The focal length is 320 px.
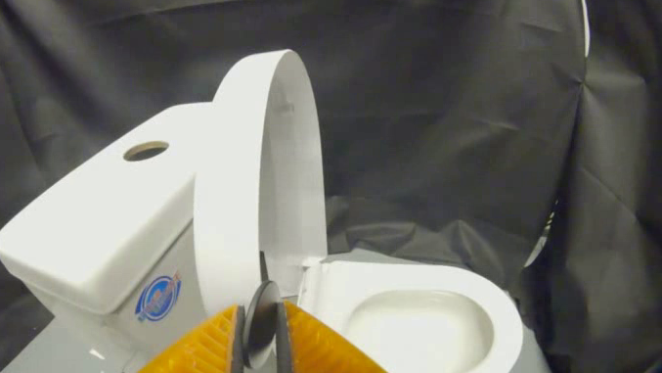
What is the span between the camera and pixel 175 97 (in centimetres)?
76.2

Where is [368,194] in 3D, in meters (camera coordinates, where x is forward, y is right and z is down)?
(0.955, 0.112, 0.026)

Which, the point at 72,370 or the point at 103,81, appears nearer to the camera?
the point at 72,370

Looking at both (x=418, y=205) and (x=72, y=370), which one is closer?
(x=72, y=370)

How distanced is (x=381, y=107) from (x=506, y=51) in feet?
1.297

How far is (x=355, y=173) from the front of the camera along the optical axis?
930 mm

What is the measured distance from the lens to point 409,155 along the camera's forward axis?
2.951ft

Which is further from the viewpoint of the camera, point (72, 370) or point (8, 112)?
point (8, 112)

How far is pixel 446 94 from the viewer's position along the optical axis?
0.786 metres

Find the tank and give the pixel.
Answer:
(99, 228)

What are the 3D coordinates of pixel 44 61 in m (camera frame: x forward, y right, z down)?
(0.642, -0.880, -0.485)

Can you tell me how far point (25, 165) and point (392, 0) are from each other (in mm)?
1377

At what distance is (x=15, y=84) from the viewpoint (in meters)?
0.654

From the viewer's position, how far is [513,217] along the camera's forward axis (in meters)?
0.892

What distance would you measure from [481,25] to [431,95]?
0.263 metres

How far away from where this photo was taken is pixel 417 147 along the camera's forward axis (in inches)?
34.93

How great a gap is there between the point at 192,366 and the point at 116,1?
0.912 m

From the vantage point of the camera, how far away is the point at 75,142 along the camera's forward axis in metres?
0.839
